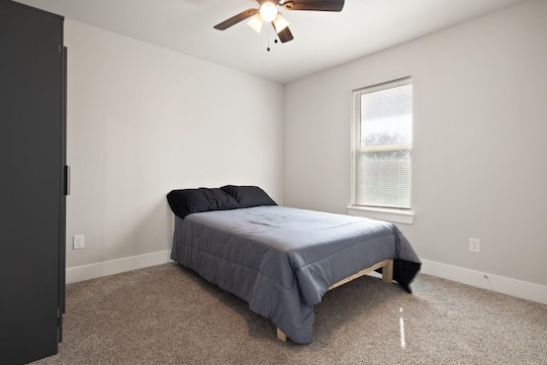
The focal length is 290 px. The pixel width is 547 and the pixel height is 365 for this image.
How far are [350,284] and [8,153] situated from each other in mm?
2579

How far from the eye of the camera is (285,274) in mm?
1713

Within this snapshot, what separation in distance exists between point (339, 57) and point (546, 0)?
1.78 meters

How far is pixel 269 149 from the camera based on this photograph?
4.30 meters

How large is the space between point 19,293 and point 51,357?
39 centimetres

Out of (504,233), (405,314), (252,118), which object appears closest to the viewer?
(405,314)

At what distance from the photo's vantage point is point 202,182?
355cm

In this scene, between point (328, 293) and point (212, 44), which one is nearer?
point (328, 293)

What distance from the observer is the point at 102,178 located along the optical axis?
2790 millimetres

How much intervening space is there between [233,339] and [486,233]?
231 cm

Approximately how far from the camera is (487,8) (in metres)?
2.41

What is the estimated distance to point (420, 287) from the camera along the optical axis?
2.58 metres

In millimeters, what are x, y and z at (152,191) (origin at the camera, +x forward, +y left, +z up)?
(3132, 1329, -97)

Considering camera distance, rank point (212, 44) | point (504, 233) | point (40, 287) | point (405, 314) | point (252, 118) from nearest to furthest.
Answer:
point (40, 287) → point (405, 314) → point (504, 233) → point (212, 44) → point (252, 118)

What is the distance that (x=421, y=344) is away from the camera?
1.72m

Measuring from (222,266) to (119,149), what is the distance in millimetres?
1648

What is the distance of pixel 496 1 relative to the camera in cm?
231

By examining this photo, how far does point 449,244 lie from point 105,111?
140 inches

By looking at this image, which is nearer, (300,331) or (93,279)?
(300,331)

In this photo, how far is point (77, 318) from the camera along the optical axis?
1.96m

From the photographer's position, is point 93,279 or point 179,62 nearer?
point 93,279

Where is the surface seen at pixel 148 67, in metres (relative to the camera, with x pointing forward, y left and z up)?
(3.06, 1.36, 1.25)

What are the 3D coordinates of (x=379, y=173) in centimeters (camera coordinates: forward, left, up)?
(339, -124, 11)
